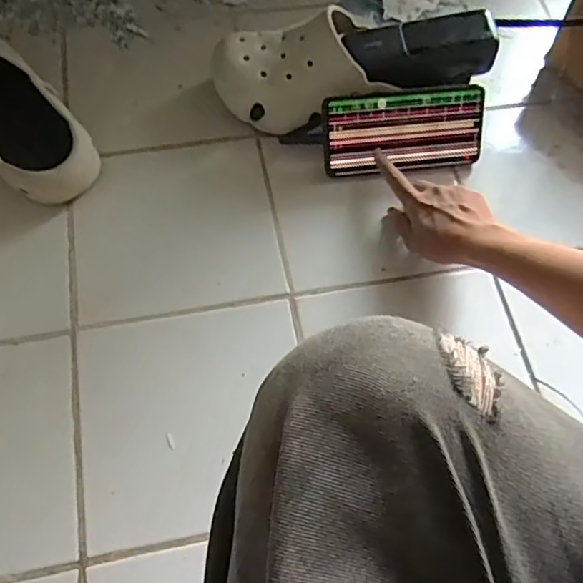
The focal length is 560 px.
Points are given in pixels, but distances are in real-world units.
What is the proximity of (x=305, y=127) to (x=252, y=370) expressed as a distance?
26.8cm

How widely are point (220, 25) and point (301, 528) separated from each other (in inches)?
25.16

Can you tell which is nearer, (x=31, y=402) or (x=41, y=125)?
(x=31, y=402)

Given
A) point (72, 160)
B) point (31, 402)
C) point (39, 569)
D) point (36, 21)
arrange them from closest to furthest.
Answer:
point (39, 569)
point (31, 402)
point (72, 160)
point (36, 21)

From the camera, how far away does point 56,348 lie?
51.0 centimetres

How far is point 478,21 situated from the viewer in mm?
597

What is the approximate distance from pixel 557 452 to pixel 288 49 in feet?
1.61

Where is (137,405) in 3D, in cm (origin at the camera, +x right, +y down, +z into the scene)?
(-13.2, 10.0, 48.0)

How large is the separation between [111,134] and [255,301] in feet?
0.86

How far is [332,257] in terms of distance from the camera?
55.7 centimetres

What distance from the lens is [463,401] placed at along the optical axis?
24.4cm

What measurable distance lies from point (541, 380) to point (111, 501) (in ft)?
1.27

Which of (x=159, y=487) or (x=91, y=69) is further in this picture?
(x=91, y=69)

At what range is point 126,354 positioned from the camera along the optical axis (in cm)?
49.5

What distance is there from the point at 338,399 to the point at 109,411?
29.8 cm

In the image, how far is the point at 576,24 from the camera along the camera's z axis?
0.60 m

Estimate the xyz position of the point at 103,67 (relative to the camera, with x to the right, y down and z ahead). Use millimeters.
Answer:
(-216, -254, 689)

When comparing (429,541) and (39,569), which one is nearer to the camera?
(429,541)

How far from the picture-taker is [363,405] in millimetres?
238

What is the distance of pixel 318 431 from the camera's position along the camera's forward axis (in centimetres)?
23.8

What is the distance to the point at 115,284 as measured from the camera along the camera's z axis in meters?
0.53

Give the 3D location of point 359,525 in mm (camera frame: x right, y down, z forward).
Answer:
(29, 101, 230)

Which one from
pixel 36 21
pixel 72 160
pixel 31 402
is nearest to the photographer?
pixel 31 402
